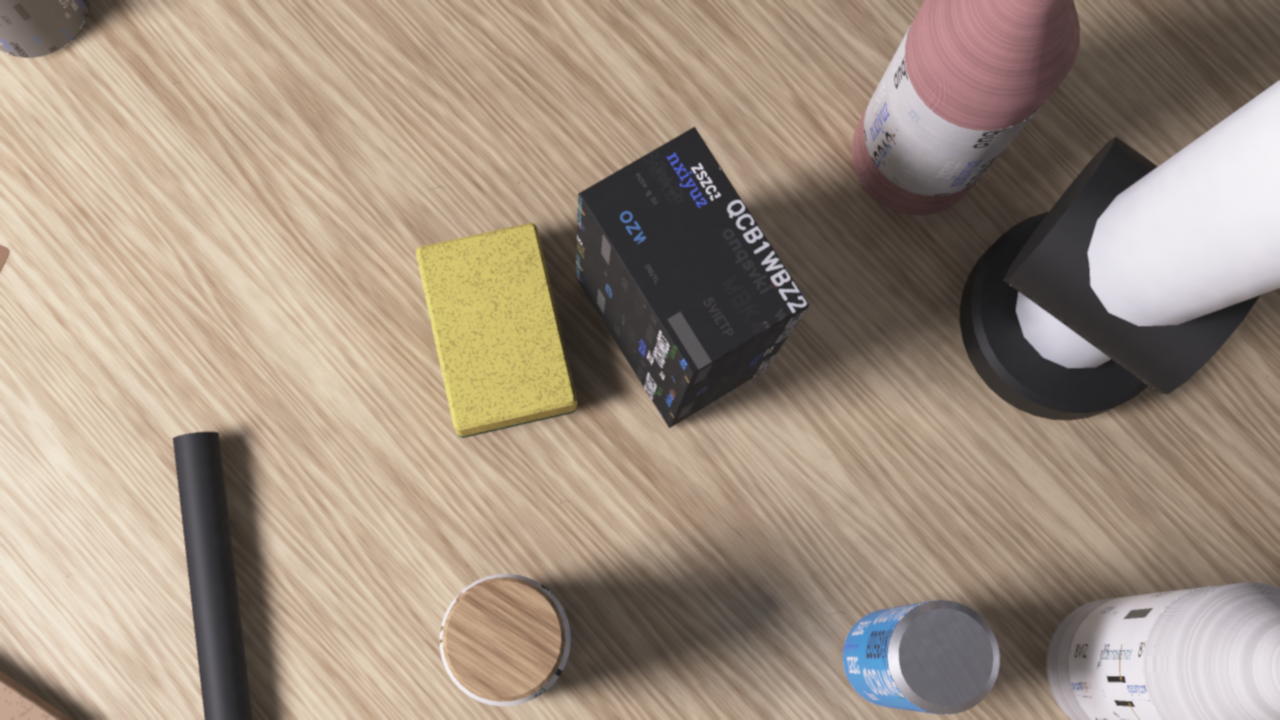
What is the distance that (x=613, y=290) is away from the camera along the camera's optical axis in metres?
0.805

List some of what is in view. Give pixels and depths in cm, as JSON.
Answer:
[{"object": "box", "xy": [683, 276], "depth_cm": 73.7}, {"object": "can", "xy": [922, 657], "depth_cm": 74.4}]

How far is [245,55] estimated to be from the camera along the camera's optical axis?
3.033 ft

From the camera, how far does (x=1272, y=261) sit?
569mm

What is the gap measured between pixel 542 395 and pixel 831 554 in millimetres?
184

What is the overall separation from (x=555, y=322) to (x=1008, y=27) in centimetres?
29.5

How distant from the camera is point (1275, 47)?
954 mm

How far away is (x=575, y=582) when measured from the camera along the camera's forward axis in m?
0.876

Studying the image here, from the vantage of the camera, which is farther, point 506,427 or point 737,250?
point 506,427

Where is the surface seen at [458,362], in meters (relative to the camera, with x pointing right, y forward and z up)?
(-0.098, 0.863, -0.001)

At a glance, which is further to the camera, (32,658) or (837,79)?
(837,79)

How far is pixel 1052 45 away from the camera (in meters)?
0.716

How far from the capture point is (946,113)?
0.770 meters

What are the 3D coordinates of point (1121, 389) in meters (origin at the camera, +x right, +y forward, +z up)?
(0.265, 0.875, -0.016)

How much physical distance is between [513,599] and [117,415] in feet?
0.917

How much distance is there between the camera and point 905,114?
2.647 feet

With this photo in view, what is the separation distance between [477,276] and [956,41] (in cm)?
29.3

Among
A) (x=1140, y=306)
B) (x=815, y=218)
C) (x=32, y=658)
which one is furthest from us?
(x=815, y=218)
